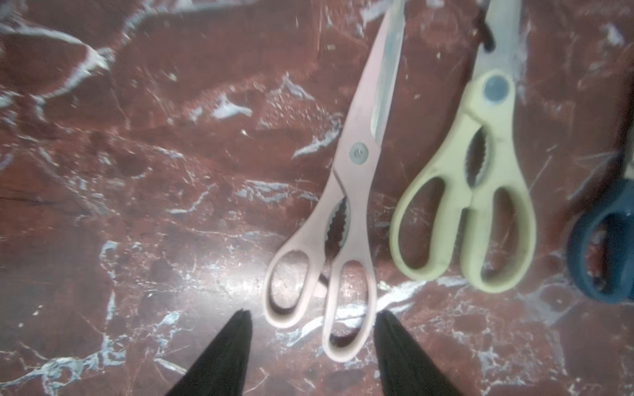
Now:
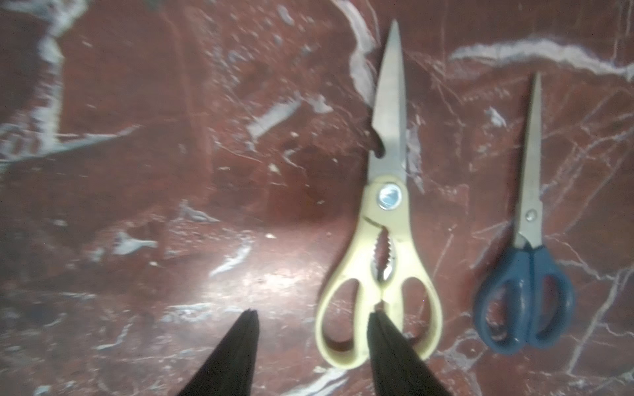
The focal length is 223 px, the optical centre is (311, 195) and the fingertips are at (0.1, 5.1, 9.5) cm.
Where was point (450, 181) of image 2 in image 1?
[555, 96]
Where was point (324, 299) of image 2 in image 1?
[407, 197]
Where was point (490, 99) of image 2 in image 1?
[608, 15]
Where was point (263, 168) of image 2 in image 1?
[366, 53]
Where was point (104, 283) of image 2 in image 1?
[194, 145]
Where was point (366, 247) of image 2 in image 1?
[462, 143]
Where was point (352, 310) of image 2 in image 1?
[430, 220]
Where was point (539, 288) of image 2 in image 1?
out of view
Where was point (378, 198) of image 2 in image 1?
[483, 90]
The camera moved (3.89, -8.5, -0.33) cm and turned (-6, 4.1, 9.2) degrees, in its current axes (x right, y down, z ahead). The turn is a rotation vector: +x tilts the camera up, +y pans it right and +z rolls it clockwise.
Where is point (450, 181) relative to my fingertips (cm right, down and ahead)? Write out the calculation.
In image 1: (555, 96)
Lens distortion: small
With the camera's turn undone = (555, 96) rotated by (6, -4.1, -9.2) degrees = (516, 38)
Parallax in y = 38 − 181 = -143 px
Pixels from centre = 38 − 195 = -157 px
Depth = (focal length × move down − pixels from centre × move ahead) / parallax = (223 × (-8.5) − (-157) × (-0.33)) / (-143) = (-1895.5 − 51.81) / (-143) = -1947.31 / (-143) = 13.6 cm
Right of the camera = (x − centre x) × depth / focal length = (450 − 311) × 13.6 / 223 = 8.5 cm
Down from the camera = (y − centre y) × depth / focal length = (181 − 195) × 13.6 / 223 = -0.9 cm
Offset = (right, down, depth) − fingertips = (8.5, -0.9, 13.6) − (0.1, 5.1, 9.5) = (8.4, -6.0, 4.1) cm
Between the fingers? no
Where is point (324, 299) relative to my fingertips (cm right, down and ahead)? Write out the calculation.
In image 1: (407, 197)
Lens distortion: small
With the camera's turn undone = (407, 197) rotated by (6, -4.1, -9.2) degrees = (387, 160)
Parallax in y = 160 − 299 = -139 px
Pixels from centre = 160 − 195 = -35 px
Depth = (focal length × move down − pixels from centre × move ahead) / parallax = (223 × (-8.5) − (-35) × (-0.33)) / (-139) = (-1895.5 − 11.55) / (-139) = -1907.05 / (-139) = 13.7 cm
Right of the camera ≈ 0.8 cm
Down from the camera ≈ 6.0 cm
Offset = (right, down, depth) − fingertips = (0.8, 6.0, 13.7) − (0.1, 5.1, 9.5) = (0.7, 0.9, 4.2) cm
Between the fingers? no
